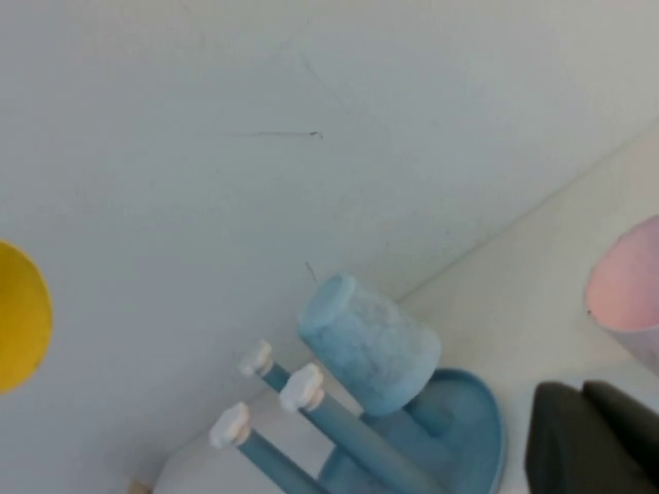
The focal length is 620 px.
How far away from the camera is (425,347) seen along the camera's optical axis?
1.427ft

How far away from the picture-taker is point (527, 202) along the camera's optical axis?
622 millimetres

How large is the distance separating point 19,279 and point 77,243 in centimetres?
40.4

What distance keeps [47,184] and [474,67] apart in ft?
1.437

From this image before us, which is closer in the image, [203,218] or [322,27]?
[322,27]

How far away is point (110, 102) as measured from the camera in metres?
0.596

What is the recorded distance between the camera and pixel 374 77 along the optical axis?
22.24 inches

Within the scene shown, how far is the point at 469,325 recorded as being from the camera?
0.555m

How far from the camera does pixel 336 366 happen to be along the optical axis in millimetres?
436

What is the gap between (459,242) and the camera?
650 mm

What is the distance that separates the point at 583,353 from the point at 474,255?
0.715 ft

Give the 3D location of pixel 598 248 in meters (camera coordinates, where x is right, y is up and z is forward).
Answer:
(0.217, 0.010, 0.503)

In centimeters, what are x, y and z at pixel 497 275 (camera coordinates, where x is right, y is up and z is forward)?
(15.8, -1.4, 57.9)

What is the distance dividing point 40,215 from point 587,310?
0.565 meters

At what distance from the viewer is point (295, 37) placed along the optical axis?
551mm

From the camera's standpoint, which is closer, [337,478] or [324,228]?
[337,478]

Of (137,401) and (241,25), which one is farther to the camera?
(137,401)
